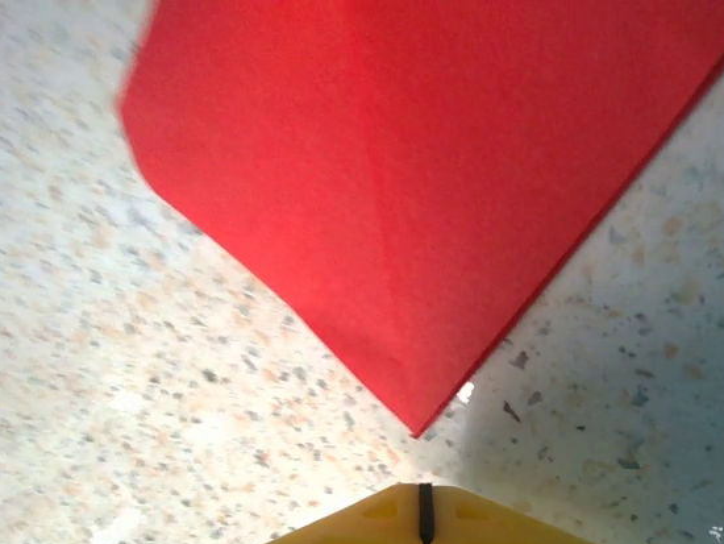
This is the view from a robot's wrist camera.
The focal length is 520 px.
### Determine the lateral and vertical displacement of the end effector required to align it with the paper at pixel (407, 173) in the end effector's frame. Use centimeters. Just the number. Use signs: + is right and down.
(-0.4, -5.6)

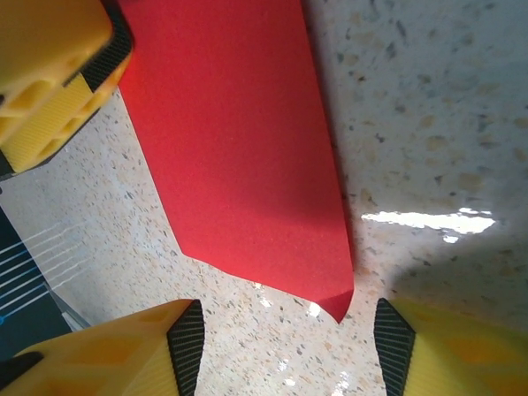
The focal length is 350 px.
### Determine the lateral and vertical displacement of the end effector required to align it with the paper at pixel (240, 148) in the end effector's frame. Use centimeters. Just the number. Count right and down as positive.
(-1.5, -3.6)

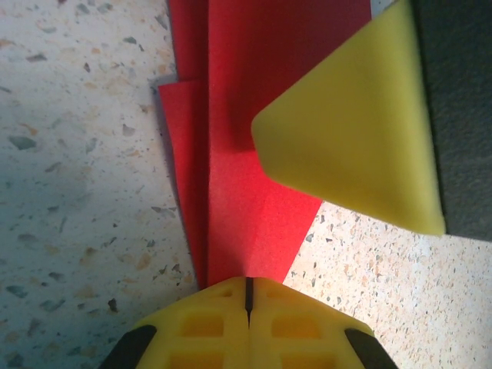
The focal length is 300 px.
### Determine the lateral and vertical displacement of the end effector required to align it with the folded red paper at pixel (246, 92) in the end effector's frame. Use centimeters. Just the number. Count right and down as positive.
(-0.2, -5.6)

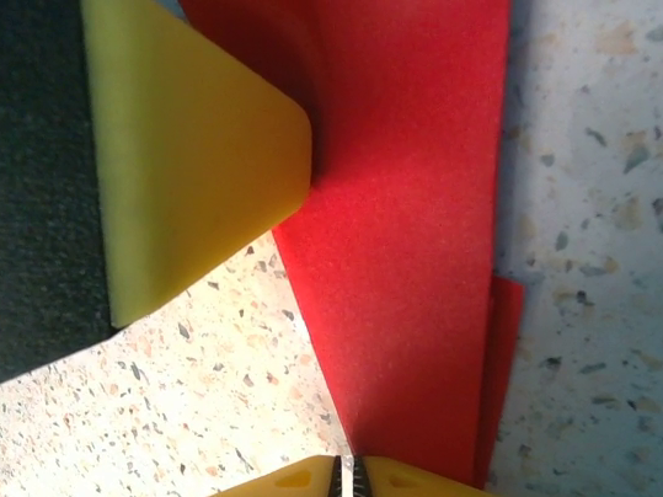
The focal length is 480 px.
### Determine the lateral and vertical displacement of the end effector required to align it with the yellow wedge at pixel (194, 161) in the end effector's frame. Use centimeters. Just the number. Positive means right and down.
(-1.8, -6.2)

